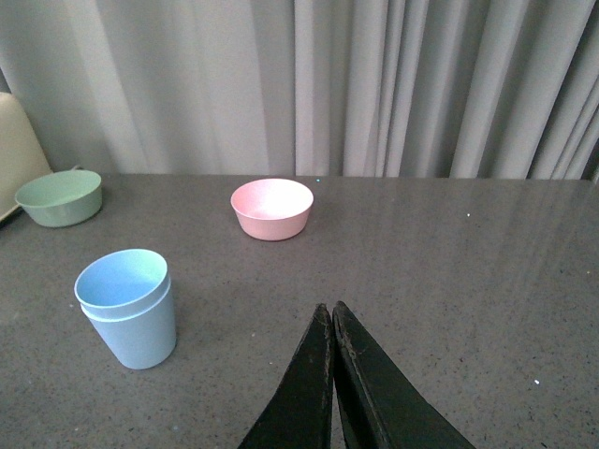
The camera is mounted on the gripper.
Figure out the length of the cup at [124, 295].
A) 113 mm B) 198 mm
A
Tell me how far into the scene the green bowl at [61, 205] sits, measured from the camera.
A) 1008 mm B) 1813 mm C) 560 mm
C
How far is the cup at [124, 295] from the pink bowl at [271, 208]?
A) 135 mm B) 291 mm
B
